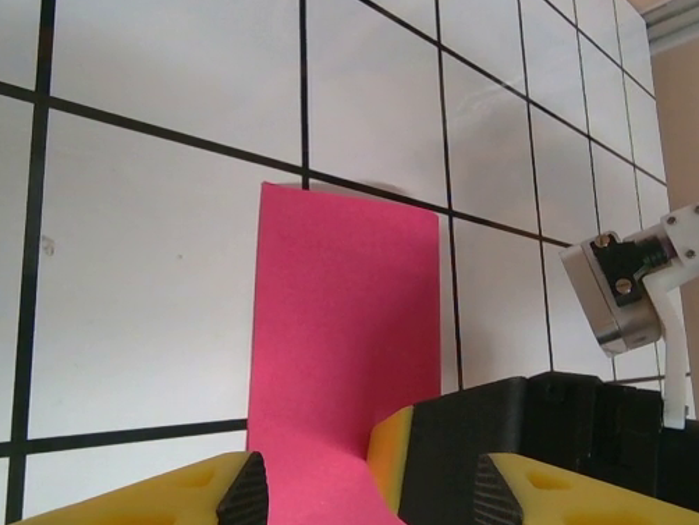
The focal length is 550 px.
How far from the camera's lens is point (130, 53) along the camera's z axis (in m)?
0.188

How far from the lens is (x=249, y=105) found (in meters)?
0.218

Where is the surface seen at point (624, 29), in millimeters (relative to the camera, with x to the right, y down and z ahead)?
(286, -241, 567)

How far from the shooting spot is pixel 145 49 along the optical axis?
19.2cm

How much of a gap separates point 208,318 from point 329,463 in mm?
76

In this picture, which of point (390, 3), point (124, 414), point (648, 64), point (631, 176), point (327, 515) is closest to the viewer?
point (124, 414)

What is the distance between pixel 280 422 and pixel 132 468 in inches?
2.17

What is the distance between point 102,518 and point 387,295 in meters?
0.189

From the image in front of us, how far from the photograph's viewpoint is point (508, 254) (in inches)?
13.17

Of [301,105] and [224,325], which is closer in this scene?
[224,325]

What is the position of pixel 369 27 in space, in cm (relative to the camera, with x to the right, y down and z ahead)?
(1.0, -11.7, 27.7)

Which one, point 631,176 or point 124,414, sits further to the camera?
point 631,176

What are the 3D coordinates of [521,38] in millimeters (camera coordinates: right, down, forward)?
(123, -161, 394)

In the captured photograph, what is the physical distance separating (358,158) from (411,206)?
0.114 ft

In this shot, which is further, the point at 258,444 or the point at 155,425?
the point at 258,444

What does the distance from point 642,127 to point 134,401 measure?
1.855 feet

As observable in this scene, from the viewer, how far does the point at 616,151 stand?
1.620 ft

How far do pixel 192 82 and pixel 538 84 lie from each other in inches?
11.25

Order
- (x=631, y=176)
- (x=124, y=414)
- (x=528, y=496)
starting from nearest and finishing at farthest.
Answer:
(x=528, y=496)
(x=124, y=414)
(x=631, y=176)

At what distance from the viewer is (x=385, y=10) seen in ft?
0.947

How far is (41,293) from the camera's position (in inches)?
6.19

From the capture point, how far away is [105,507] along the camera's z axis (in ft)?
0.235

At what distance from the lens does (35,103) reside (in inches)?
6.48
